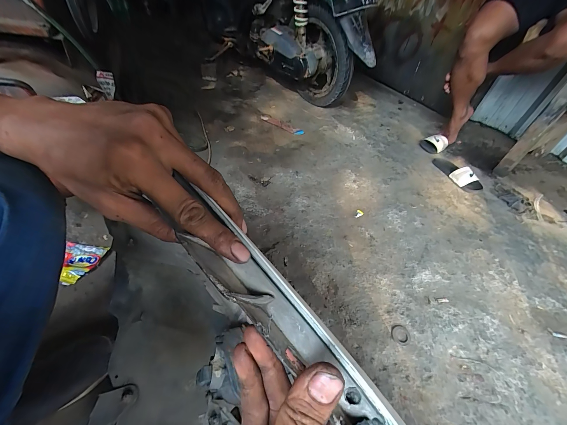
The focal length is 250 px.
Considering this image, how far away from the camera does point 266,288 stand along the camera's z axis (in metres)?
0.17

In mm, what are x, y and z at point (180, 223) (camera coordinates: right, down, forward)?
(-69, 8, 168)

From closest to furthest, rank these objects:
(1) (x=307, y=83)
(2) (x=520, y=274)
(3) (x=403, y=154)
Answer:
(2) (x=520, y=274), (3) (x=403, y=154), (1) (x=307, y=83)

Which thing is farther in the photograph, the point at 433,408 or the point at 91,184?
the point at 433,408

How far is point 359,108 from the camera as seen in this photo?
5.105 feet

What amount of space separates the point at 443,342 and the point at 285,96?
1.46 metres

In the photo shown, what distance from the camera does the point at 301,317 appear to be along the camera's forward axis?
169 millimetres

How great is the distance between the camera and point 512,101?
4.515ft

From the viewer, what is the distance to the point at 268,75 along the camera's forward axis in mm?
1723

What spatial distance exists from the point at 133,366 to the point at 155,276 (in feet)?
0.57

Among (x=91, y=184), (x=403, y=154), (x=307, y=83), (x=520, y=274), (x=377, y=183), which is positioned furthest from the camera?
(x=307, y=83)

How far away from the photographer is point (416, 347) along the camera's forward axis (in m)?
0.59

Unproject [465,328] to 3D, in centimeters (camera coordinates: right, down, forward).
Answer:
(46.4, 29.6, 63.6)

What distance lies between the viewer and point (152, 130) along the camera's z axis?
16.1 cm

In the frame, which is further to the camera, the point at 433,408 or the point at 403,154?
the point at 403,154

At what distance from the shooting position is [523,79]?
1293 millimetres

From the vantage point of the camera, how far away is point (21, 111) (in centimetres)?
17.5

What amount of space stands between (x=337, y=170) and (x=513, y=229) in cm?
67.5

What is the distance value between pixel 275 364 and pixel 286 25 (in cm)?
159.2

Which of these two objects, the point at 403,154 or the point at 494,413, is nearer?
the point at 494,413

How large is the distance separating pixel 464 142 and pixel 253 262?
5.311 feet

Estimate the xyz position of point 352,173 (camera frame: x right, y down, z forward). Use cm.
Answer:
(30.2, -17.3, 109.5)

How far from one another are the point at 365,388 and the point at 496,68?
135.8 cm
